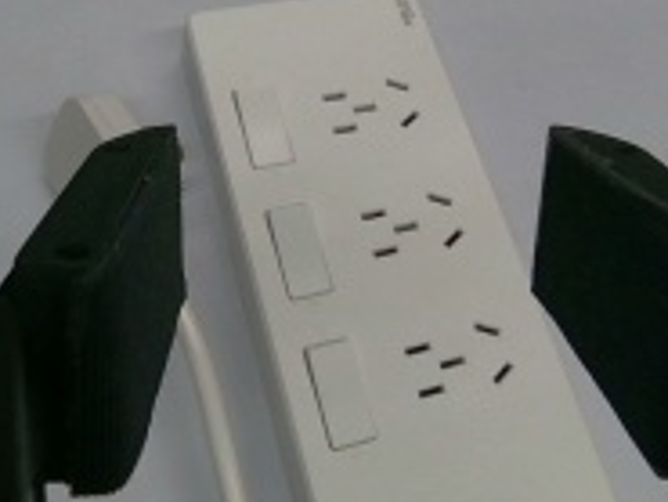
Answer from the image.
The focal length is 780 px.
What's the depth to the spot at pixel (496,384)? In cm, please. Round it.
Roughly 24 centimeters from the viewpoint.
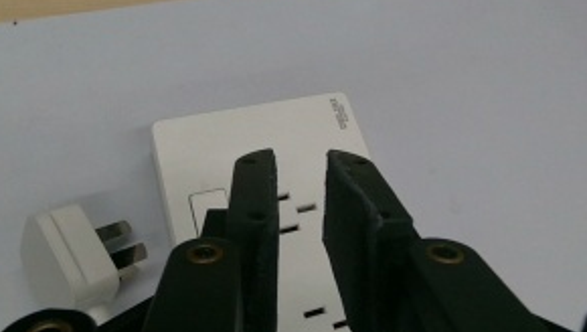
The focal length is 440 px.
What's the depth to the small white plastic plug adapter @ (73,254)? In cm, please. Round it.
Roughly 13 centimeters from the viewpoint.
